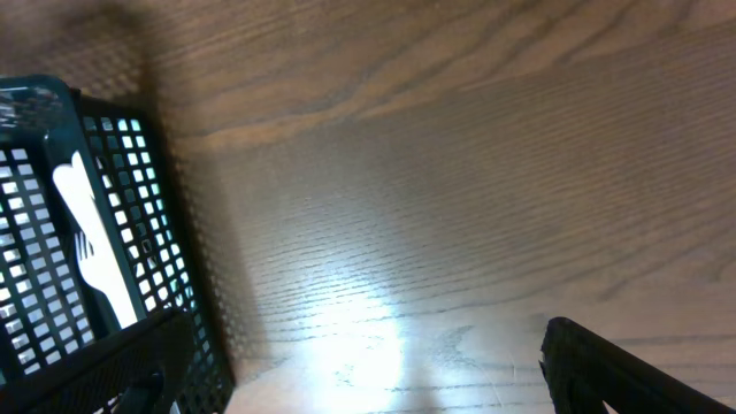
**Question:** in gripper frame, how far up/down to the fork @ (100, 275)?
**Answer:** down 4.5 inches

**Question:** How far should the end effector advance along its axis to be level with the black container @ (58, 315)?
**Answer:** approximately 6.3 inches

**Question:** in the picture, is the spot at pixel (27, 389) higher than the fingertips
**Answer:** no

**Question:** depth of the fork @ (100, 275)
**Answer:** approximately 12.5 inches

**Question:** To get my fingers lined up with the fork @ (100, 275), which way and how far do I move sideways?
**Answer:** left 9.0 inches

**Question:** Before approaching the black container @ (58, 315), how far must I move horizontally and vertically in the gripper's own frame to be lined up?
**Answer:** left 9.8 inches and down 5.3 inches

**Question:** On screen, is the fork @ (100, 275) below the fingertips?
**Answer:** no

